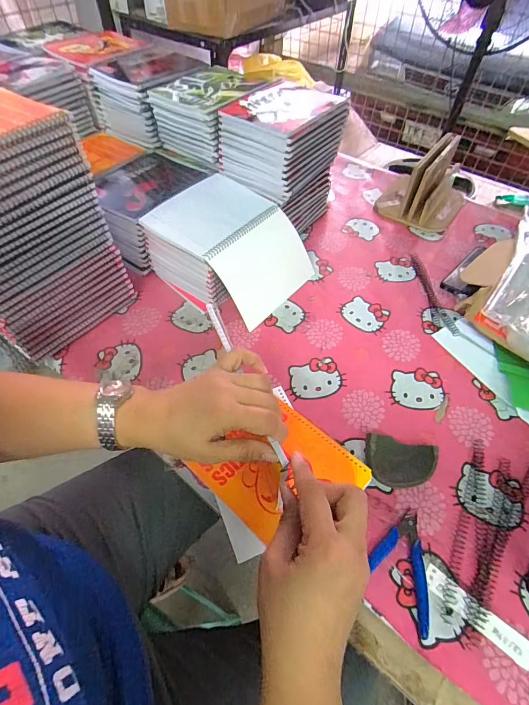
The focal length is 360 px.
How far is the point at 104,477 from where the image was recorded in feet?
1.605

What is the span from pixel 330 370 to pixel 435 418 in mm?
166

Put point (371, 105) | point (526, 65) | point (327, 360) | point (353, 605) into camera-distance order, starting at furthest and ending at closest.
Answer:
point (371, 105) > point (526, 65) > point (327, 360) > point (353, 605)

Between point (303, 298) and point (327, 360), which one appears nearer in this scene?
point (327, 360)

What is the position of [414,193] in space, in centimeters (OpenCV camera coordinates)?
(32.1, -33.9, 76.3)

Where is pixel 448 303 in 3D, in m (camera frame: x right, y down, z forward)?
(0.339, -0.091, 0.656)

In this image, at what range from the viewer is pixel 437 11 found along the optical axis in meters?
1.339

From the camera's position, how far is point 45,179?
17.53 inches

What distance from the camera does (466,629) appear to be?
37.1 cm

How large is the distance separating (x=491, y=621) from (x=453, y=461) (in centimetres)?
17.4

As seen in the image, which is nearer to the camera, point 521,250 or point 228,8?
point 521,250

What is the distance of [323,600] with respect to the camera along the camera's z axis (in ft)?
0.726

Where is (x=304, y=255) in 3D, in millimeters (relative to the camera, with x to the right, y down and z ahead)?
(78, -187, 689)

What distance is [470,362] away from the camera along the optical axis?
1.885 ft

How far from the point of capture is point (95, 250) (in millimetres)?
556

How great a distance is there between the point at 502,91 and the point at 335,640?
6.331 ft

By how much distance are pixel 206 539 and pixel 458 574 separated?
0.805m

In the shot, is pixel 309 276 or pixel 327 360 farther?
pixel 309 276

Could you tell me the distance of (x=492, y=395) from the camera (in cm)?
54.2

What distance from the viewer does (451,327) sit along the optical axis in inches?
24.35

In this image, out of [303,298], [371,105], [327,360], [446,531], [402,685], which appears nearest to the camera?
[402,685]

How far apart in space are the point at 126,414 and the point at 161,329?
1.082 feet

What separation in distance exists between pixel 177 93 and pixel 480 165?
136.5cm
